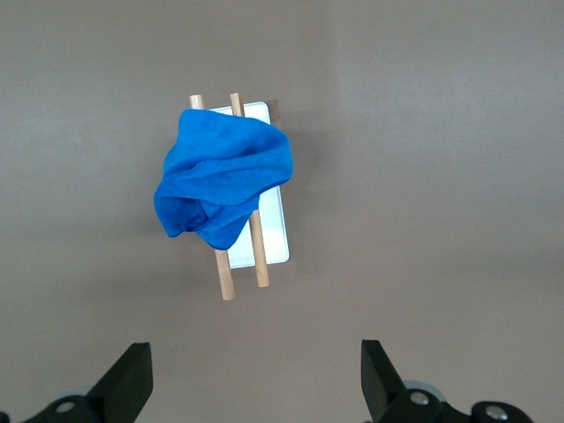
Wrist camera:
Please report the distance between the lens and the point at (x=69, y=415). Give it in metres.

That's 0.099 metres.

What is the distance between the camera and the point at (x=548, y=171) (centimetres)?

51.3 centimetres, roughly.

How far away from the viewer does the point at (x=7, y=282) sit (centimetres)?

It's 56.6 centimetres away.

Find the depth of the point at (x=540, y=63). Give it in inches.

Roughly 19.4 inches from the viewpoint.

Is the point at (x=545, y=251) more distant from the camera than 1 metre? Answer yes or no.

no

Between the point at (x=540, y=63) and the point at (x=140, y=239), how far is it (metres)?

Just about 0.634 metres.

